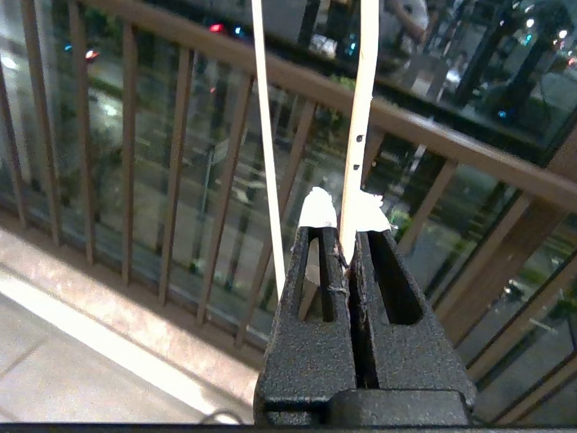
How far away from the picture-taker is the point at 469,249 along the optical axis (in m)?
0.686

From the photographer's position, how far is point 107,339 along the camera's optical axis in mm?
1178

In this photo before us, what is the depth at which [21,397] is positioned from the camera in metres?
1.215

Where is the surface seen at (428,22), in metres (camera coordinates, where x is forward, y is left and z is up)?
(0.530, -0.196, 0.271)

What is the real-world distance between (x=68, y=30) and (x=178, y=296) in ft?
2.356

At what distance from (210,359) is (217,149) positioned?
2.009 feet

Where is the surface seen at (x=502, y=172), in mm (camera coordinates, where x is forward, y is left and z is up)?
(542, -308, 64)

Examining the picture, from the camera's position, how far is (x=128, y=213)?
1.032 m

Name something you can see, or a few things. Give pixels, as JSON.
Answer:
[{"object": "hanger wire", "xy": [362, 90]}]

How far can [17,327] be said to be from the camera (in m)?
1.383

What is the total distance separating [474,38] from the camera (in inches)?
20.33

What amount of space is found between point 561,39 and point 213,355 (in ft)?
3.431

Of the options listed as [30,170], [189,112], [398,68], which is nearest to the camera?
[398,68]

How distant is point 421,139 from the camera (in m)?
0.570

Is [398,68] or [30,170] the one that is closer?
[398,68]

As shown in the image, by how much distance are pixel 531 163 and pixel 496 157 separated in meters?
0.074

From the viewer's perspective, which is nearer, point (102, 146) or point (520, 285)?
point (520, 285)

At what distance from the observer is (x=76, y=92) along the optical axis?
2.967ft
